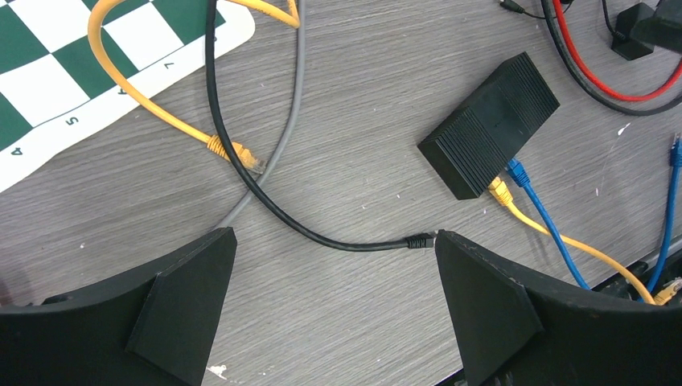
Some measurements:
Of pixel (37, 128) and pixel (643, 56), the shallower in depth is pixel (37, 128).
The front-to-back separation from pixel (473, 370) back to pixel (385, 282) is 190 millimeters.
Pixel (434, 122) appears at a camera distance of 323 millimeters.
